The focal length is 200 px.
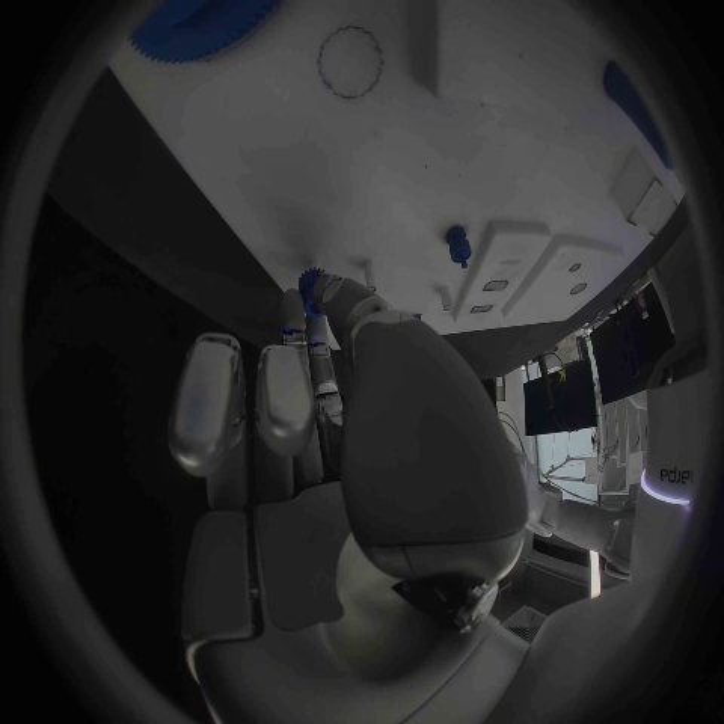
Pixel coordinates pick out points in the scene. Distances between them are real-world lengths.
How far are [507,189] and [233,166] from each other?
14.5 centimetres

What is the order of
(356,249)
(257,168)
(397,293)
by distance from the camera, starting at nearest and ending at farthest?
(257,168), (356,249), (397,293)

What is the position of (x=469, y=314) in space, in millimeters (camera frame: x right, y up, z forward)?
(121, 41, 197)

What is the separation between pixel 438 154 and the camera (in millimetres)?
72

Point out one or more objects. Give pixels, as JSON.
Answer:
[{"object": "board", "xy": [453, 136]}]

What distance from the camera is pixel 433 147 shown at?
69 millimetres

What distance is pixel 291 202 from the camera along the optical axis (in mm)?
94

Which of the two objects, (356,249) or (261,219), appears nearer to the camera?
(261,219)

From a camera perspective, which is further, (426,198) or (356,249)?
(356,249)

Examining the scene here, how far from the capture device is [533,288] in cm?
15.3

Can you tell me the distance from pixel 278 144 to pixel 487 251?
0.447 feet

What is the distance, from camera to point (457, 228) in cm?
11.0

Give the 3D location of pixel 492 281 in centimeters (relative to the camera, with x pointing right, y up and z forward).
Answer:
(11.5, 5.5, 14.6)

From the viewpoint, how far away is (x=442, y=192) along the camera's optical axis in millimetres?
90

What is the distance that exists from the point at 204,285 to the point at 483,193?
0.210 metres

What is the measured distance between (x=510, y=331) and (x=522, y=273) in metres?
0.155

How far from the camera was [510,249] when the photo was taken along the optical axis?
0.112 meters

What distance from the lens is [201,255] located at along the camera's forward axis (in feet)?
0.368
